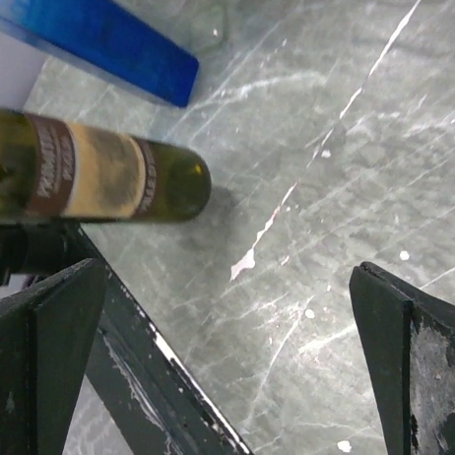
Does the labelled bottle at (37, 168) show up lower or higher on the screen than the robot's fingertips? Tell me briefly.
The labelled bottle at (37, 168) is higher in the image.
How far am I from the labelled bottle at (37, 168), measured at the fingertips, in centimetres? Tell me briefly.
Measured from the fingertips, the labelled bottle at (37, 168) is 16.7 centimetres away.
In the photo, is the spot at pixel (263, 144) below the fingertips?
No.
